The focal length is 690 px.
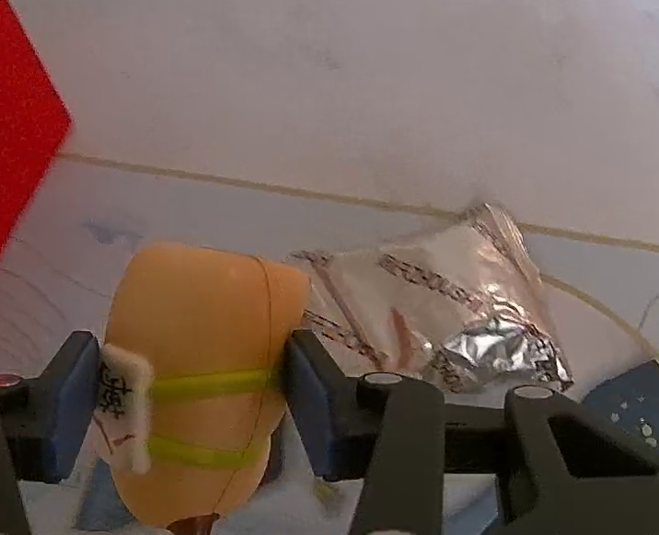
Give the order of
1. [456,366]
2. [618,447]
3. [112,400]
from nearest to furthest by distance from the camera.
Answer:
[618,447]
[112,400]
[456,366]

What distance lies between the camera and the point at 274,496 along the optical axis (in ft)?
0.792

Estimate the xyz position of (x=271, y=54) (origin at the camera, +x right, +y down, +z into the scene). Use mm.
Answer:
(-31, -118, 372)

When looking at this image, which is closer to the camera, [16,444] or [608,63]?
[16,444]

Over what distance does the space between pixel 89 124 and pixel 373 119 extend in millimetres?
156

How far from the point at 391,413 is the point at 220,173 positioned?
25.4 cm

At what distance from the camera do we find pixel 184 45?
1.269 ft

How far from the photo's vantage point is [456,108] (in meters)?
0.333

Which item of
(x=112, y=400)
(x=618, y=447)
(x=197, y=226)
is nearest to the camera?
(x=618, y=447)

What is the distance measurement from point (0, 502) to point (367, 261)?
0.204m

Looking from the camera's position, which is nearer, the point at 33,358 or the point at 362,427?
the point at 362,427

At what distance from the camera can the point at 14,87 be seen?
0.992 ft

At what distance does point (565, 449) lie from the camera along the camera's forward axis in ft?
0.288

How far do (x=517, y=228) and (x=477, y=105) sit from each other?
0.076 metres

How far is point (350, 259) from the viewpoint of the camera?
0.864 feet

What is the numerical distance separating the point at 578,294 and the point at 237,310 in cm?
19.0

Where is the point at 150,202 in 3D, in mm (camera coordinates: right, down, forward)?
(-86, -31, 324)

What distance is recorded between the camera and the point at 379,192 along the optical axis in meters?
0.311

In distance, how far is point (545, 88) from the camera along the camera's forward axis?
0.334 m

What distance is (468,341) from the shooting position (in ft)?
0.759

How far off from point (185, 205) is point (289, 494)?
0.485 feet

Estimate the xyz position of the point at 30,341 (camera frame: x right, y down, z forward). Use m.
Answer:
(-0.132, 0.035, 0.287)

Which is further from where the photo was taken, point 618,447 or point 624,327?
point 624,327
